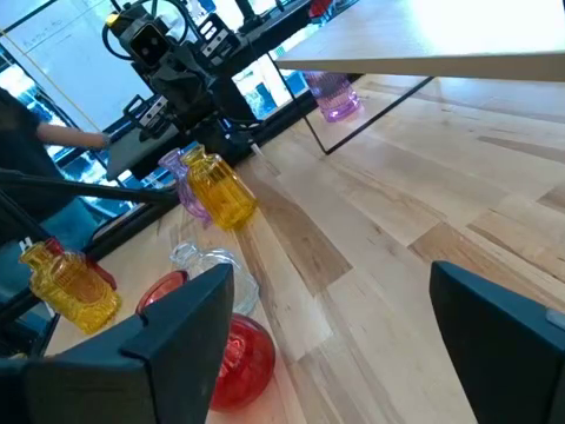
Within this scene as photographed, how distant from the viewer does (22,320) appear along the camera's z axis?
0.763 metres

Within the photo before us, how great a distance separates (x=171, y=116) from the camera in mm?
528

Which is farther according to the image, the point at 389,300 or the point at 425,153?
the point at 425,153

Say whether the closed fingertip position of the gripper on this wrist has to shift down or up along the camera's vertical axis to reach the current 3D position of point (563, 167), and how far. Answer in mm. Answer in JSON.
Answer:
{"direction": "up", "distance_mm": 53}

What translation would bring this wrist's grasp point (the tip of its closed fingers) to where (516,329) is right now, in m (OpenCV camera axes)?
(0.028, 0.003, -0.041)

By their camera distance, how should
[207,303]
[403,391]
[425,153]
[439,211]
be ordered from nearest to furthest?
[207,303]
[403,391]
[439,211]
[425,153]

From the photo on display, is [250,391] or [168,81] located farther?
[168,81]

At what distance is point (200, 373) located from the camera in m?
0.080

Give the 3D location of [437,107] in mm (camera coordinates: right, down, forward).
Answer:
(196, -132, 473)

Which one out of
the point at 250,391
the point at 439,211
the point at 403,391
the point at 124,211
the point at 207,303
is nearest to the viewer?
the point at 207,303

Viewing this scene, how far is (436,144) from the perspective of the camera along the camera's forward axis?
410 mm

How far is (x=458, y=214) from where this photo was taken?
31.0 centimetres

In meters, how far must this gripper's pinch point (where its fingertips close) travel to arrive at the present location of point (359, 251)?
0.242

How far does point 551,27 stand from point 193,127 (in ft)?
1.958

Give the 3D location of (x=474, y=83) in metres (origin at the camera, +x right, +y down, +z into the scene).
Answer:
(0.244, -0.163, 0.471)

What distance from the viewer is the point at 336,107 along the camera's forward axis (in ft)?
2.014

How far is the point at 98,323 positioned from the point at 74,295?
4.8cm

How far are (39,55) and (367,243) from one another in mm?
3528

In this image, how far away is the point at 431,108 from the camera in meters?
0.480

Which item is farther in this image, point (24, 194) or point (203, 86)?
point (24, 194)

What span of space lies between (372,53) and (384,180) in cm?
17.6

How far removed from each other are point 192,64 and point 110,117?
3.116m

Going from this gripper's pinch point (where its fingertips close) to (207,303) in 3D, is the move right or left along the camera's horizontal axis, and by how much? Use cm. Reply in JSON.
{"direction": "left", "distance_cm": 3.1}

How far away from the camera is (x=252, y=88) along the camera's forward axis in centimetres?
112.2

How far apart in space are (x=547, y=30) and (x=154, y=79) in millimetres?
447

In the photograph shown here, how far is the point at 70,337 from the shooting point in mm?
538

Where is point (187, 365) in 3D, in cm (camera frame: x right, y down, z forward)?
(-1.8, 2.9, 7.3)
